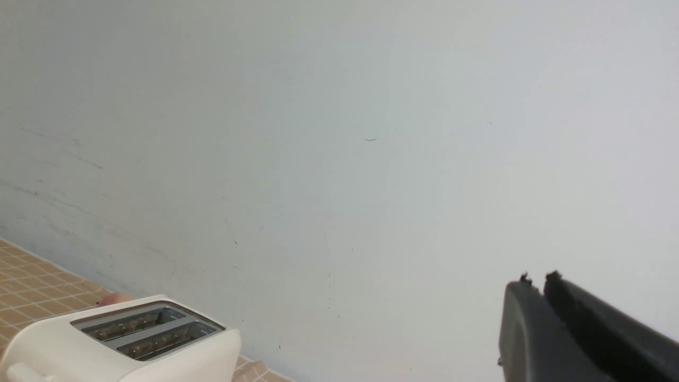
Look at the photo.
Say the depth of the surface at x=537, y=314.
About 3.7 inches.
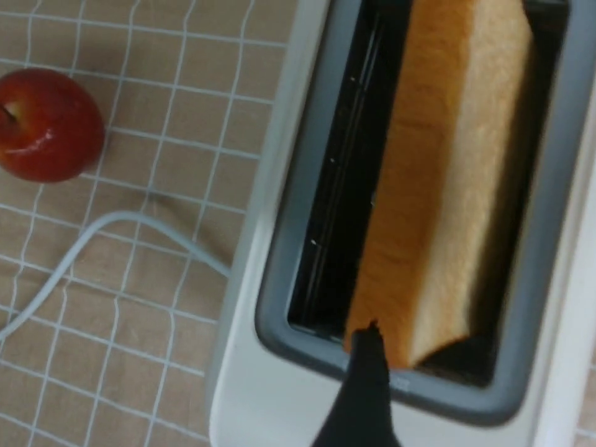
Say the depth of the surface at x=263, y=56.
About 15.5 inches.
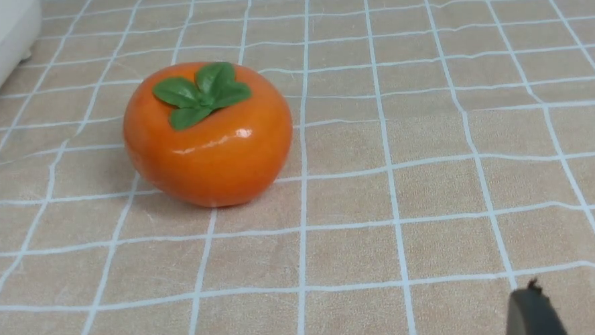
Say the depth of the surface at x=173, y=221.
About 12.7 inches.
